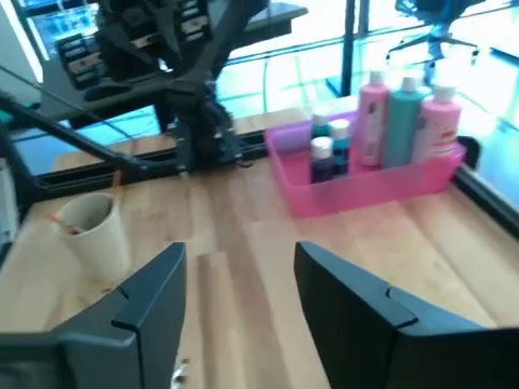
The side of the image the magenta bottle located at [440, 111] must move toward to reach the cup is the left.
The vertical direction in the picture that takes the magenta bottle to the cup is down.
